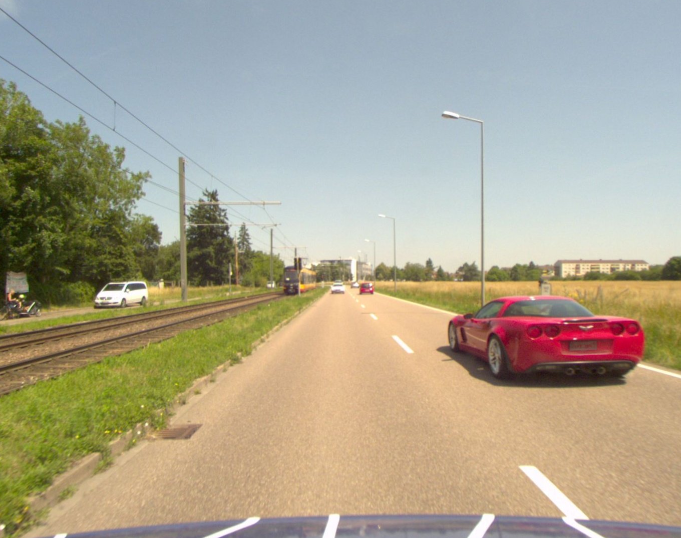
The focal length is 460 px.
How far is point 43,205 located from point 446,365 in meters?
26.8

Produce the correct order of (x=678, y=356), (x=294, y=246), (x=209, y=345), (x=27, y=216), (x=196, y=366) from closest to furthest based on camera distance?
1. (x=678, y=356)
2. (x=196, y=366)
3. (x=209, y=345)
4. (x=27, y=216)
5. (x=294, y=246)

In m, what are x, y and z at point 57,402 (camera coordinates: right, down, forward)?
(-3.52, 1.66, 5.56)

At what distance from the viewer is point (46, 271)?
28.1 metres

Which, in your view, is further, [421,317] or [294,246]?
[294,246]

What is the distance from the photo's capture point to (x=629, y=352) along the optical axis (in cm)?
469

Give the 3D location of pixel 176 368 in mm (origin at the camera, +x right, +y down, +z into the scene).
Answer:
(-2820, 1711, 7710)

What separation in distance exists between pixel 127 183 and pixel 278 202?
1224 cm

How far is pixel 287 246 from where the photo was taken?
7953 cm

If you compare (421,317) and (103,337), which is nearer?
(103,337)

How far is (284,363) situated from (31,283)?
26.3 metres

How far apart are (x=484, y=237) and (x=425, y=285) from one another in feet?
79.5

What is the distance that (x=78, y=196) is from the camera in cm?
2802

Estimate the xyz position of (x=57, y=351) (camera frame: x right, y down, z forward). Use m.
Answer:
(-7.43, 2.19, 11.78)

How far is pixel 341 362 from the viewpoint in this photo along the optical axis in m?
9.08

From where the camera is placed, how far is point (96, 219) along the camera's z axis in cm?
3708

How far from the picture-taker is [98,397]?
595 centimetres

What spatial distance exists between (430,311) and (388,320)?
16.3 feet

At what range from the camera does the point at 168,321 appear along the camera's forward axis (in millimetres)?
19747

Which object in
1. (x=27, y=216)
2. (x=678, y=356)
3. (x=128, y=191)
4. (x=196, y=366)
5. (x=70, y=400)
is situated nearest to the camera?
(x=678, y=356)

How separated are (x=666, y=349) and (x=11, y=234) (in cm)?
2912

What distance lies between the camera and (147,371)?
297 inches

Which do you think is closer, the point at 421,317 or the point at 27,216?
the point at 421,317
